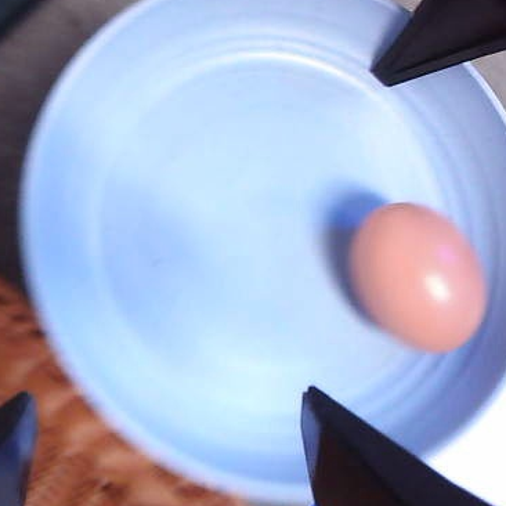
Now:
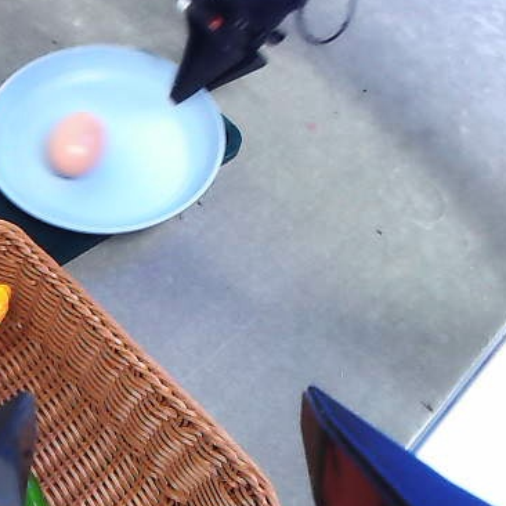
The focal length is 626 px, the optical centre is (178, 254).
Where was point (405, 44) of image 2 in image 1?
out of view
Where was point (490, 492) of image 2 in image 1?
out of view
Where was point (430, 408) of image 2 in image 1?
hidden
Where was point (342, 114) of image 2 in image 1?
out of view
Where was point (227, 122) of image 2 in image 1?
out of view
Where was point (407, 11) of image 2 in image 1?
out of view
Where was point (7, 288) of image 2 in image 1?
out of view
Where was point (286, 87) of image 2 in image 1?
out of view
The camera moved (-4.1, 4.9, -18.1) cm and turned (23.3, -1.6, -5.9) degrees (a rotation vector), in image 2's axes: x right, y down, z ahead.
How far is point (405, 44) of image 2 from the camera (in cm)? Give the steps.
Same point in image 1: out of view, so can't triangulate
Depth ≈ 75.4 cm
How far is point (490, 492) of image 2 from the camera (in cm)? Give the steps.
Same point in image 1: out of view, so can't triangulate
Depth ≈ 46.2 cm
